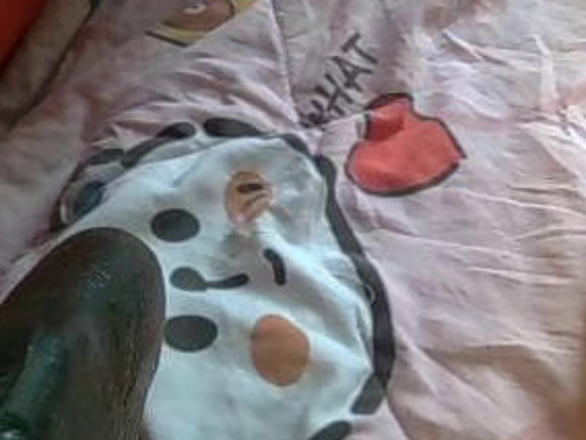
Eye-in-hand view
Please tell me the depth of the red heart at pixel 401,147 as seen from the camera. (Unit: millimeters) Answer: It's roughly 412 mm from the lens.
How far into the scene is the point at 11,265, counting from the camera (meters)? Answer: The depth is 0.395 m.
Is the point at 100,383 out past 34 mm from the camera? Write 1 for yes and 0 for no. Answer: 1
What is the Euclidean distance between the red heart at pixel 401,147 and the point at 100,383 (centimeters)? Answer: ~34.3 cm
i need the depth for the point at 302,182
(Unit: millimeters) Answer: Approximately 393 mm.
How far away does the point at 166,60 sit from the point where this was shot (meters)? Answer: The camera is 0.460 m from the point at 166,60.
